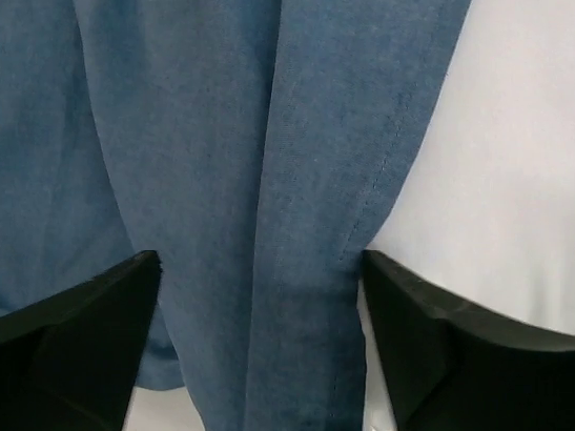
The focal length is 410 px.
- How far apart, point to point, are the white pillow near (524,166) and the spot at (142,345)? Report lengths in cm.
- 15.1 centimetres
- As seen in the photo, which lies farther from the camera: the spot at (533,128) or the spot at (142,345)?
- the spot at (533,128)
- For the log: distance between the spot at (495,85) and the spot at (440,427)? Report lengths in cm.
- 13.1 centimetres
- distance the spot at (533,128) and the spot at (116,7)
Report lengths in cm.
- 19.6 centimetres
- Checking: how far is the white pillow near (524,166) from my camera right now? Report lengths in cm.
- 15.7 centimetres
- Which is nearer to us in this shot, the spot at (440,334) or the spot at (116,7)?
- the spot at (440,334)
